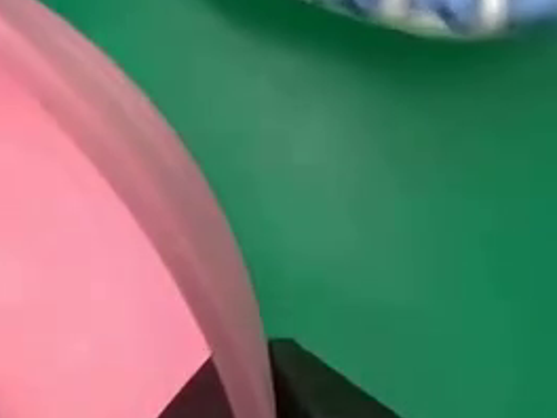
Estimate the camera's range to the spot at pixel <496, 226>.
Approximately 9.5 in
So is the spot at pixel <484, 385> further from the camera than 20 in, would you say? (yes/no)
No
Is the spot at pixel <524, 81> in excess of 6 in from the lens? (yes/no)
Yes
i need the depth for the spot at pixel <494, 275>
Approximately 9.5 in
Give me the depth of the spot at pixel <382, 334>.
Approximately 9.3 in
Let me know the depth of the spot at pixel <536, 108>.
Approximately 9.6 in
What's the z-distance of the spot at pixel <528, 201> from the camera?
Approximately 9.5 in
